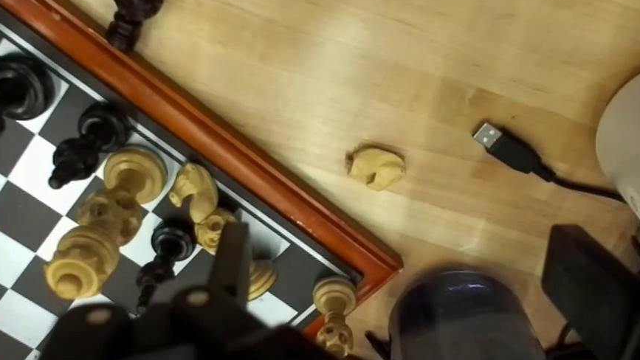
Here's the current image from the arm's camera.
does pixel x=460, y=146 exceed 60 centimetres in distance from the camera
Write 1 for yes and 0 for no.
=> 0
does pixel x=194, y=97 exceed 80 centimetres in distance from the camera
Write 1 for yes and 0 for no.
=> 0
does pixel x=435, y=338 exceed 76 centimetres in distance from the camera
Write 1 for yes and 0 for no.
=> 0
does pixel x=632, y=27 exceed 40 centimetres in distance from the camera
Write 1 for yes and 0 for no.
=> 0
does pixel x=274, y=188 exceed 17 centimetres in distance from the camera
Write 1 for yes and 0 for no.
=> 1
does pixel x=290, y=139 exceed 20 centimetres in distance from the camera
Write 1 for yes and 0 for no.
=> 1
